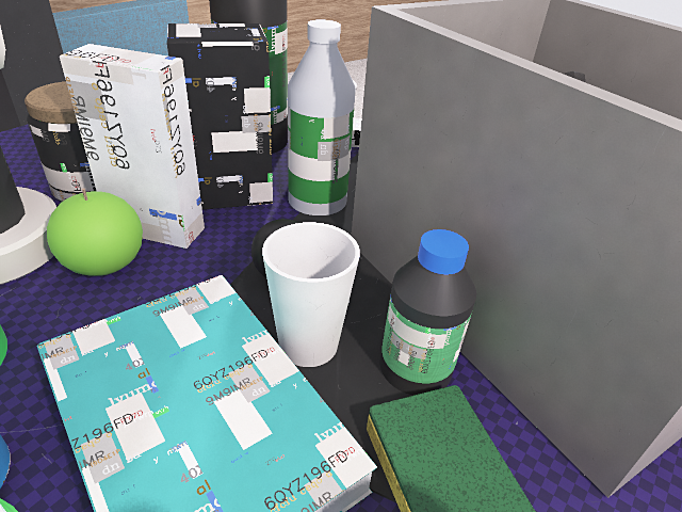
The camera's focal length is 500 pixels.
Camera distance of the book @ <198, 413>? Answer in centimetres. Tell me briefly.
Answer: That's 31.1 cm.
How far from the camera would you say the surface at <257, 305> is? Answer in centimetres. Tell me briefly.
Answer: Approximately 43.1 cm.
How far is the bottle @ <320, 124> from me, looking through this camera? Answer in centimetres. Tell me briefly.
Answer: Depth: 48.0 cm.
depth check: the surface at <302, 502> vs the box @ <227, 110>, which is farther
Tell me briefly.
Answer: I'd go with the box @ <227, 110>.
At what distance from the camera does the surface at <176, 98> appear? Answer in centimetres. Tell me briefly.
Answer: That's 41.6 cm.
